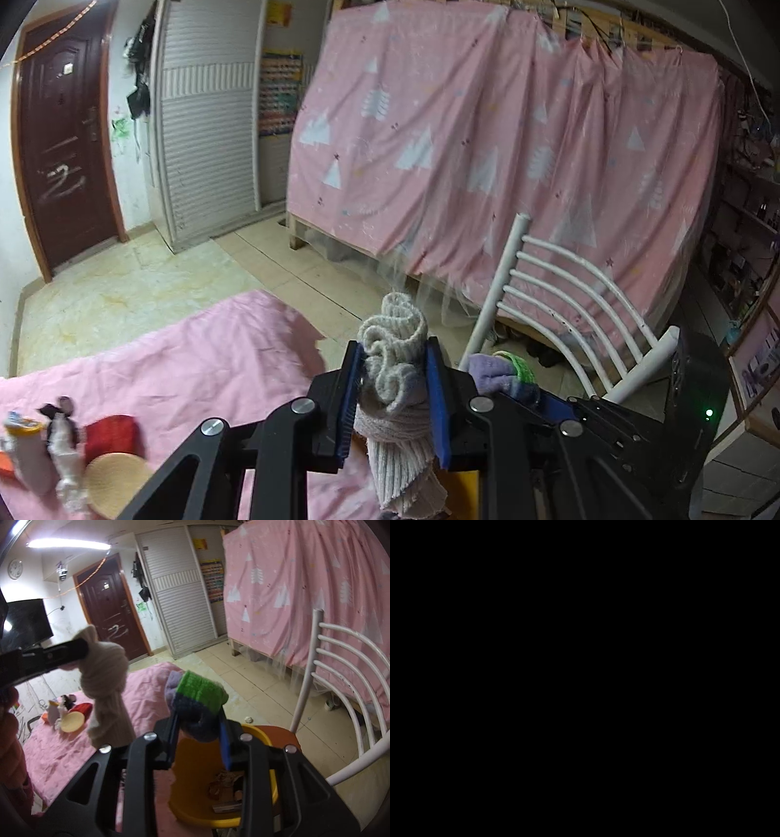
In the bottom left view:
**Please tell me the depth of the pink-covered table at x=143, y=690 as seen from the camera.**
295 mm.

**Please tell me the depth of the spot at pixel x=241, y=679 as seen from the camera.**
1452 mm.

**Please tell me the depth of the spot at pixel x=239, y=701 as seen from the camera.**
1225 mm.

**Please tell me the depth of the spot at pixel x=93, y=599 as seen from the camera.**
1877 mm.

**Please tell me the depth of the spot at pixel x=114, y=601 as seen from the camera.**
2051 mm.

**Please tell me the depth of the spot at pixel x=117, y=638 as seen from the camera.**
2333 mm.

